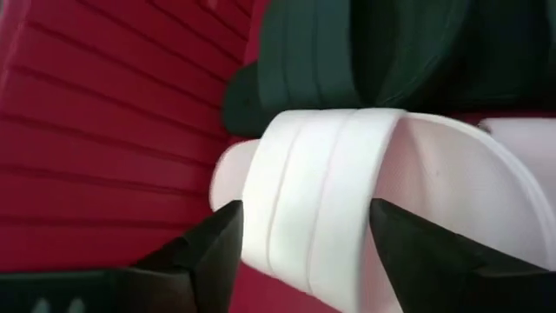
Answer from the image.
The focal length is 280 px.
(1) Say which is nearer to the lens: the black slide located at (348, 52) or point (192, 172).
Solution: the black slide located at (348, 52)
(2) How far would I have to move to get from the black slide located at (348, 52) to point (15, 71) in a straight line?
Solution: 21.4cm
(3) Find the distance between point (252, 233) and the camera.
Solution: 14.7cm
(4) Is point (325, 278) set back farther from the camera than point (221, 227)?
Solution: yep
